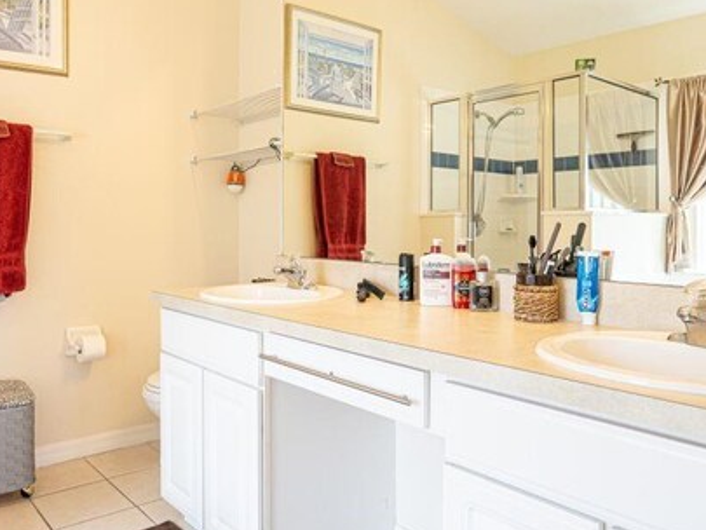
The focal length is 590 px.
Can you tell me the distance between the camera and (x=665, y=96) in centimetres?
140

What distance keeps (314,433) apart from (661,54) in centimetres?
133

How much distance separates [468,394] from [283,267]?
4.14 ft

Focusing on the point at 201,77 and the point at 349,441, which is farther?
the point at 201,77

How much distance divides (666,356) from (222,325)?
1143 mm

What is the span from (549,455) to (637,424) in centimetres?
16

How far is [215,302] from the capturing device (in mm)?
1833

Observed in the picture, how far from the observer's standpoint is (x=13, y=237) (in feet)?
7.51

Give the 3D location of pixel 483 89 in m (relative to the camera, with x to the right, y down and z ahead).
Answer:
(0.38, -0.52, 1.76)

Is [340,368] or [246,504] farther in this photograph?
[246,504]

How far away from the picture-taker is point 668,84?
1401 mm

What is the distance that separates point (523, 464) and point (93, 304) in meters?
2.17

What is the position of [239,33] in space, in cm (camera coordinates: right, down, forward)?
(-61, -124, 305)

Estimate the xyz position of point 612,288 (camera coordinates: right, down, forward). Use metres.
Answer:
(0.62, 0.05, 1.53)

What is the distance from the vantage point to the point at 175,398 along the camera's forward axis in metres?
2.03

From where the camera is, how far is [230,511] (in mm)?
1799

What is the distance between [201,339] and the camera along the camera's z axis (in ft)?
6.21

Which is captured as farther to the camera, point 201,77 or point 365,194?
point 201,77

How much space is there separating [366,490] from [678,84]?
143 centimetres

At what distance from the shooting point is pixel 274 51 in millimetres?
2783

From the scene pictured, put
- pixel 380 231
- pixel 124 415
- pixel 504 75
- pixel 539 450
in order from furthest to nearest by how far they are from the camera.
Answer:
1. pixel 124 415
2. pixel 380 231
3. pixel 504 75
4. pixel 539 450

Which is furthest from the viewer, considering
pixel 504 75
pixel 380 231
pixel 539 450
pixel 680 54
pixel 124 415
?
pixel 124 415

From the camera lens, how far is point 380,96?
207 cm
